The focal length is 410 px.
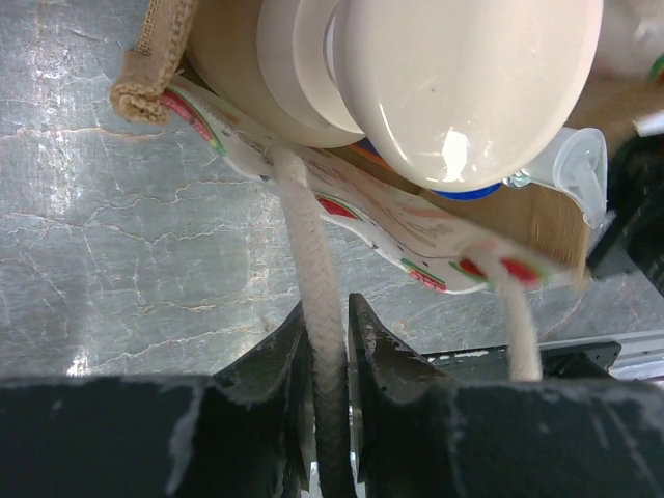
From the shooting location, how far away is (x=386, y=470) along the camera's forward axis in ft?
0.198

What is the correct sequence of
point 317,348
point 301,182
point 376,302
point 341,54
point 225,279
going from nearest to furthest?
point 341,54 → point 317,348 → point 301,182 → point 225,279 → point 376,302

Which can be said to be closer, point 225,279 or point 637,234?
point 637,234

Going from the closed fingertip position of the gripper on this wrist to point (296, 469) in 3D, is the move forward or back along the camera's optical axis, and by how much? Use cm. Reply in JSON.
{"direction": "back", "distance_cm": 7.5}

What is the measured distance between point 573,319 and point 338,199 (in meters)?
0.459

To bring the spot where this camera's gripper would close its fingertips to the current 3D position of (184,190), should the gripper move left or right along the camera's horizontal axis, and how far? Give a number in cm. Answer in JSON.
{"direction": "left", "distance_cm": 9.5}

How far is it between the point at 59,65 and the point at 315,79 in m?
0.171

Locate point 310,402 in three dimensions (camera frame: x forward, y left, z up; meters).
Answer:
(0.096, 0.007, -0.037)

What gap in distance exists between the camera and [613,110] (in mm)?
201

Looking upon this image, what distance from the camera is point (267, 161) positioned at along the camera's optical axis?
5.44 inches

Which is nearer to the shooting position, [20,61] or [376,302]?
[20,61]

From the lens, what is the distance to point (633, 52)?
0.637 ft

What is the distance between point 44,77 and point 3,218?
0.081m

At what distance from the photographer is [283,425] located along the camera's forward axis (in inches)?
2.19

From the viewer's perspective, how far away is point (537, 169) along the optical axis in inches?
4.96

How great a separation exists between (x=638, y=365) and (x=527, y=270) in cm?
59.0

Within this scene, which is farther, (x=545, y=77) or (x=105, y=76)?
(x=105, y=76)

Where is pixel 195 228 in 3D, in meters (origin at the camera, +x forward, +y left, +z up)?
(0.267, 0.094, 0.013)

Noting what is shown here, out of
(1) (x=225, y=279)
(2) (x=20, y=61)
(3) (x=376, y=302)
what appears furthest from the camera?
(3) (x=376, y=302)

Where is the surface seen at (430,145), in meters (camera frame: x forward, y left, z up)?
(0.069, -0.016, 0.017)

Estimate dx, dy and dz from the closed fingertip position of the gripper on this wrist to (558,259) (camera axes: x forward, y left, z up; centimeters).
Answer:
(6.0, -11.7, 1.3)

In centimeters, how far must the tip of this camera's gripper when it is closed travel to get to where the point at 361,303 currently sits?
2.2

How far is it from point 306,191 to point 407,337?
0.302 meters

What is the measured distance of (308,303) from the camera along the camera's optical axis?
0.335 ft

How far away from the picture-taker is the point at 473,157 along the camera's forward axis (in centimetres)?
7.1

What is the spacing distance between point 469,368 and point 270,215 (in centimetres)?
30.1

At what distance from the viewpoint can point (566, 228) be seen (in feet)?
0.676
